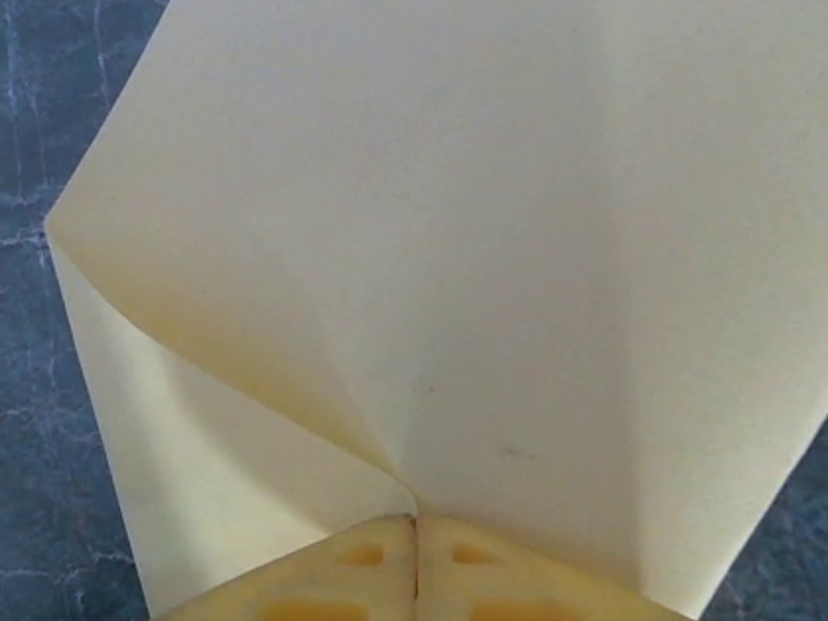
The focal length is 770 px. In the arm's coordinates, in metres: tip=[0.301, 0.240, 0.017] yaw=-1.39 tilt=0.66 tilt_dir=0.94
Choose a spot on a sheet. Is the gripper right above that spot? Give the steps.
Sheet: at (572, 154)
Spot straight below the gripper: (430, 551)
Offset right in the picture ≈ 0.019 m
Offset up in the picture ≈ 0.047 m
Picture right, in the arm's axes = (cos(yaw), sin(yaw)) = (cos(-1.39), sin(-1.39)) = (0.180, -0.984)
Picture up, in the arm's axes = (-sin(yaw), cos(yaw)) = (0.984, 0.180)
Move = offset right · picture right + offset up · picture up = 0.019 · (0.180, -0.984) + 0.047 · (0.984, 0.180) = (0.050, -0.010) m
Target = tip + move = (0.301, 0.240) + (0.050, -0.010) = (0.351, 0.230) m
Distance to move = √(0.050² + (-0.010)²) = 0.051 m
Lined up (within 0.02 m)? 0.051 ≥ 0.02, so no
